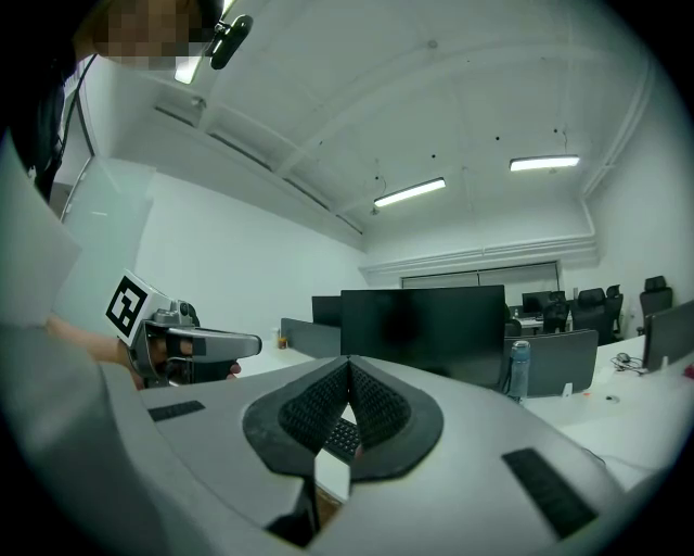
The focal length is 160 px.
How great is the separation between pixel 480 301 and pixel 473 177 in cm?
322.9

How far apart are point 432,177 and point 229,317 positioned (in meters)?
3.88

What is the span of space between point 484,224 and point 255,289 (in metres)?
4.16

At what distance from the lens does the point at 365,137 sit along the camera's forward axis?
2031 millimetres

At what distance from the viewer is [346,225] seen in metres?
3.99

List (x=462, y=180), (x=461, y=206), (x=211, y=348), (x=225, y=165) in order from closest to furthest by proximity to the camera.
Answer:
(x=211, y=348)
(x=225, y=165)
(x=462, y=180)
(x=461, y=206)

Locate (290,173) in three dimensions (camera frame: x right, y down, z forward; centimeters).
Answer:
(-114.9, -202.1, 279.8)

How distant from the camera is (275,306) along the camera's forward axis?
2.26 m

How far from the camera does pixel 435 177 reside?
2519mm

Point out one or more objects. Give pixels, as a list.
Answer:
- keyboard (341,439)

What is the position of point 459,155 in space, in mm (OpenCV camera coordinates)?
(1807, -1967, 2006)

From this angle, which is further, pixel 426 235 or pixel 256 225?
pixel 426 235

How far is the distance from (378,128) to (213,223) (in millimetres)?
2629

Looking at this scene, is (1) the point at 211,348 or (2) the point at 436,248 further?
(2) the point at 436,248

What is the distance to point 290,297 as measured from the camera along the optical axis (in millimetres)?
2475

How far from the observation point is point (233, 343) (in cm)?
14.7

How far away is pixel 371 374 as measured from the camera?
0.08m

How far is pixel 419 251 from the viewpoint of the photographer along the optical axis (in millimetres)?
3456
